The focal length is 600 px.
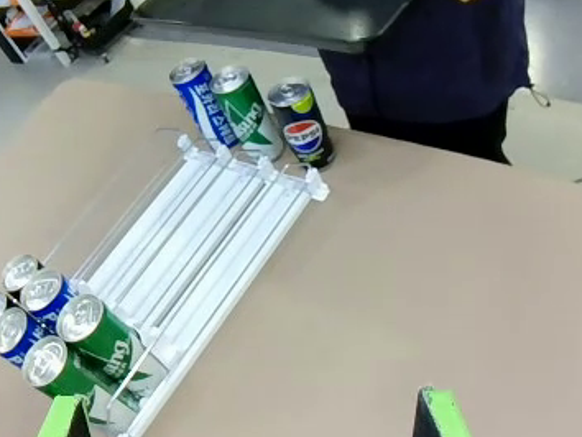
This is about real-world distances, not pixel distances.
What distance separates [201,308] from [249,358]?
0.092 meters

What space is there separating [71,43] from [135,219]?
2589 mm

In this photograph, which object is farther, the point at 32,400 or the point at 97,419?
the point at 32,400

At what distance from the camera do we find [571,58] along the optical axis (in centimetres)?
192.6

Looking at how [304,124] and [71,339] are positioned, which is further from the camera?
[304,124]

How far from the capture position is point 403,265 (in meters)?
0.616

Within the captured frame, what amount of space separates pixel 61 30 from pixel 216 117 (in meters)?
2.584

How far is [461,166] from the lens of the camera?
2.186ft

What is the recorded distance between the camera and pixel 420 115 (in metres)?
0.919

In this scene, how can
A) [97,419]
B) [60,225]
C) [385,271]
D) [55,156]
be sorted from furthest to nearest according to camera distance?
[55,156] > [60,225] > [385,271] > [97,419]

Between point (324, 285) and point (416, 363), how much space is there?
0.138 meters

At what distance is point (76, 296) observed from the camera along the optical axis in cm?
54.1

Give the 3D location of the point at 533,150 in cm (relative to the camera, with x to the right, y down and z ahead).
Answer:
(75.0, -21.0, 174.3)

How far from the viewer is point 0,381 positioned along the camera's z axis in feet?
2.303

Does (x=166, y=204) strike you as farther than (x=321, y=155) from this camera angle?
Yes

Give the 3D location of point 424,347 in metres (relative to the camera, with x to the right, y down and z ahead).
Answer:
(0.128, 0.122, 0.551)

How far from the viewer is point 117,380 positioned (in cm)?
55.9

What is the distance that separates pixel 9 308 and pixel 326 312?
1.135 ft

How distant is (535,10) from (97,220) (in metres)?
1.991

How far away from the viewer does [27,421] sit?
64.9cm

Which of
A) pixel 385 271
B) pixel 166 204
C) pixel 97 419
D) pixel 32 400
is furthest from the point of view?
pixel 166 204

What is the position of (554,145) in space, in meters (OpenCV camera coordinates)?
(0.819, -0.226, 1.728)

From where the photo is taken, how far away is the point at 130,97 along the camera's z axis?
100.7cm
